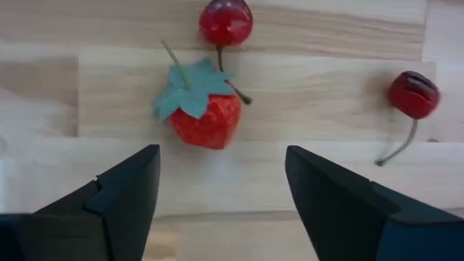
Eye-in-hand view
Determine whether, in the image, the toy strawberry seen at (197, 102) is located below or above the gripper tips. above
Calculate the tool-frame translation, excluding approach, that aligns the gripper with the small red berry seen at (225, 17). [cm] 0.2 centimeters right / 5.1 centimeters up
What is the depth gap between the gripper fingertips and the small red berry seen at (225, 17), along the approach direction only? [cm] 2.9 centimeters
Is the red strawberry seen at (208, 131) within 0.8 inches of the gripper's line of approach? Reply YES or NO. YES
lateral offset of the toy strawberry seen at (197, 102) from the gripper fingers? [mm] 11 millimeters left
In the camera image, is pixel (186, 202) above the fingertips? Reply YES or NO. NO
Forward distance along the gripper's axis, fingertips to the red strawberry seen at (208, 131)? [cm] 0.6 centimeters
